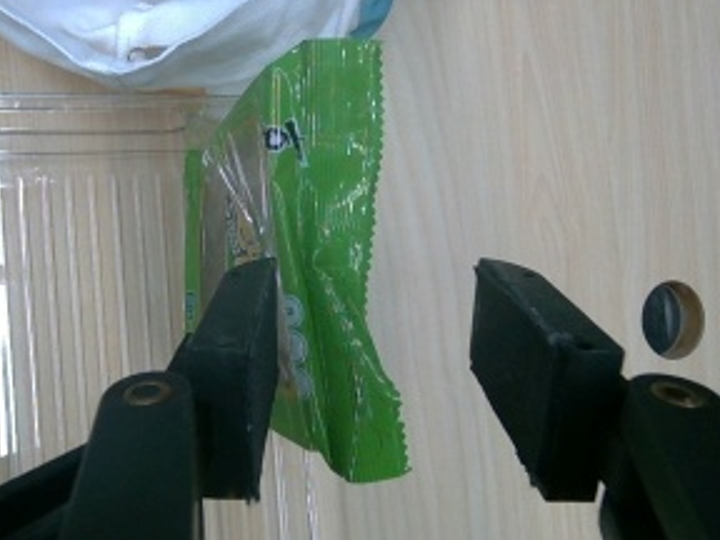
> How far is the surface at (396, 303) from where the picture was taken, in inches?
That's 12 in.
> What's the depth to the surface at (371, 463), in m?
Estimated at 0.14 m.
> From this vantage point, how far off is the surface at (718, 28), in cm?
Roughly 37 cm.
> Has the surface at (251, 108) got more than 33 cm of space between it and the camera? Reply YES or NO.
NO
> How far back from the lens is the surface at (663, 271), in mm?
Its depth is about 352 mm.
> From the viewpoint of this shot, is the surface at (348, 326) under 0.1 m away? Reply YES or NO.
NO
